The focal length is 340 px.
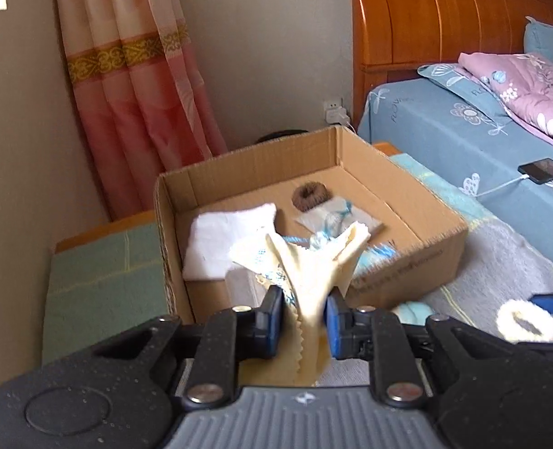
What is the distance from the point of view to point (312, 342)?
12.9 cm

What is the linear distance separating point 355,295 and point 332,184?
0.232m

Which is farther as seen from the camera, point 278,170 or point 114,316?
point 278,170

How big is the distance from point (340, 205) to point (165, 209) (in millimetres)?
198

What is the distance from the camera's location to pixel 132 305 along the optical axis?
0.340 meters

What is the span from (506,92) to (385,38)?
481mm

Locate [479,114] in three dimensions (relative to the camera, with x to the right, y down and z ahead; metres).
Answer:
(0.648, -0.354, 0.907)

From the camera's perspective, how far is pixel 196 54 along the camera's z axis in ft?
3.499

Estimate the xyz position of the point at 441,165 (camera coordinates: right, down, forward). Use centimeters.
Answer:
(47.7, -17.1, 89.0)

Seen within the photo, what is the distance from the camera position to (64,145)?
1.915 feet

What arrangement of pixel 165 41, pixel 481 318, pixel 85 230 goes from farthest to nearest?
pixel 165 41
pixel 85 230
pixel 481 318

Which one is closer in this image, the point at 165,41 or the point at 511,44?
the point at 165,41

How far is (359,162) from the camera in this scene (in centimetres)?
43.1

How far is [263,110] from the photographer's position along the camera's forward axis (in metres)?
1.280

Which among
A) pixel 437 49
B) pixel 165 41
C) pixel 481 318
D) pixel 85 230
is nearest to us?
pixel 481 318

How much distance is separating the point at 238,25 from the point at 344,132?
87.4cm

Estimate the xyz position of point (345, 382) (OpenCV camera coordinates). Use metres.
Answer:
(0.055, 0.132, 0.256)

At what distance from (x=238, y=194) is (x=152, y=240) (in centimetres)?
13.2

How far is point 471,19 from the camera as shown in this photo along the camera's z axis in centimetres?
110.9

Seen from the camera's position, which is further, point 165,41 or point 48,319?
point 165,41

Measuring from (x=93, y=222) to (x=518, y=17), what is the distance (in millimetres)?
1996

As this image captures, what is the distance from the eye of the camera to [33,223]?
15.37 inches

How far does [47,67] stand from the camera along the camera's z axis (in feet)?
1.664
